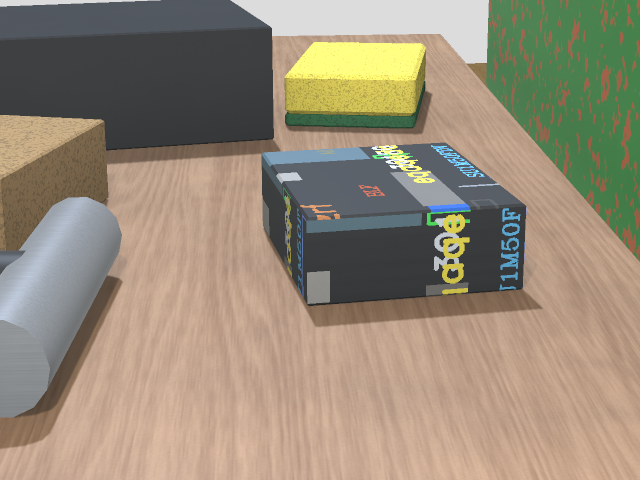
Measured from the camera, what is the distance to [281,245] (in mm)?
445

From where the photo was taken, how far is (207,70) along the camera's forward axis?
1.964 ft

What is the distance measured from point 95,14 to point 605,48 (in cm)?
24.6

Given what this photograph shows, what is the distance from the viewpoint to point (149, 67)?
1.941ft

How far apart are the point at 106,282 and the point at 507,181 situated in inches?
7.52

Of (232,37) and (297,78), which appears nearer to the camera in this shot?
(232,37)

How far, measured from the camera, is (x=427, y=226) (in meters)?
0.41

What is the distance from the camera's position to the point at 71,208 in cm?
41.5

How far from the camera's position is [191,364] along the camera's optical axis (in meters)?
0.36

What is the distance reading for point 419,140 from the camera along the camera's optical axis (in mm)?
614

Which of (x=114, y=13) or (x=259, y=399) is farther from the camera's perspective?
(x=114, y=13)

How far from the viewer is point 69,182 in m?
0.48

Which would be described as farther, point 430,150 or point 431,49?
point 431,49

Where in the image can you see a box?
[391, 223]

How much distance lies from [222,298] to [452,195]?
8.0cm

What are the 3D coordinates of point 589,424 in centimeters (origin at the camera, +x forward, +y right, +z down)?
(32.6, 6.7, 4.6)

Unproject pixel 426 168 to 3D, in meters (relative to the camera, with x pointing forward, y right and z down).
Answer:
(0.452, 0.037, -0.025)

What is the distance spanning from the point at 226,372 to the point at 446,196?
0.336 feet
